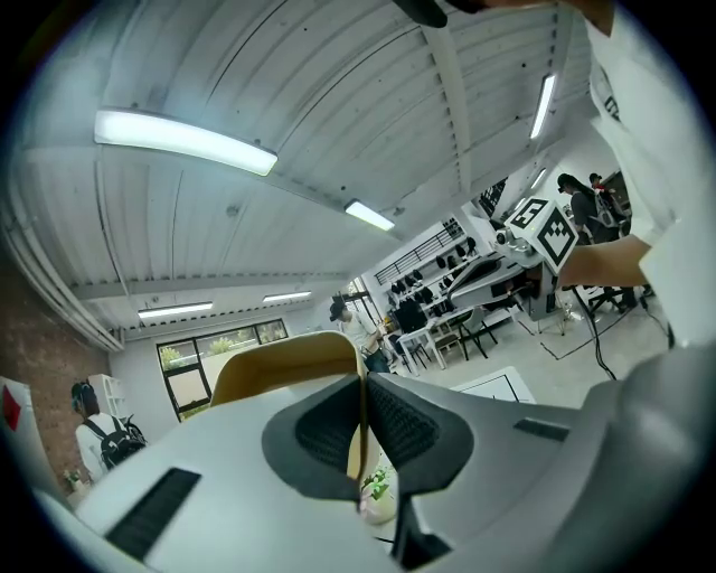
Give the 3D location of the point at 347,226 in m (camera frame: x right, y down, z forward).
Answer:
(-0.218, -1.082, 2.877)

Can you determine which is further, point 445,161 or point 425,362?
point 425,362

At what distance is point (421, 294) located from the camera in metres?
3.41

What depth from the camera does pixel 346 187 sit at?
202.2 cm

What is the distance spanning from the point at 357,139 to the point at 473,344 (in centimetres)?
359.2

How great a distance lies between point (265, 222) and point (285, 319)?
148.84 inches

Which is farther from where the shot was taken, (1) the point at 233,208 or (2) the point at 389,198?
(2) the point at 389,198

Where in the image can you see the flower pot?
(379,492)

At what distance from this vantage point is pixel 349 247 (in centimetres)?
364.6

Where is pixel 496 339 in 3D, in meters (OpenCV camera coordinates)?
(2.281, 0.868, 2.318)

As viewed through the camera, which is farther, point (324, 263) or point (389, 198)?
point (324, 263)

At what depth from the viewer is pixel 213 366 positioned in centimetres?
307.6

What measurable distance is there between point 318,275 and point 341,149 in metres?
3.07

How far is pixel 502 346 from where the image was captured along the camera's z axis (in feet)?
6.62

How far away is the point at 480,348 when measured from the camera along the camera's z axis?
206.9cm

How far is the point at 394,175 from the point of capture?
2.14 m

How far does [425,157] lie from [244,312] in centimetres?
528.2

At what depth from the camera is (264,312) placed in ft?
15.14
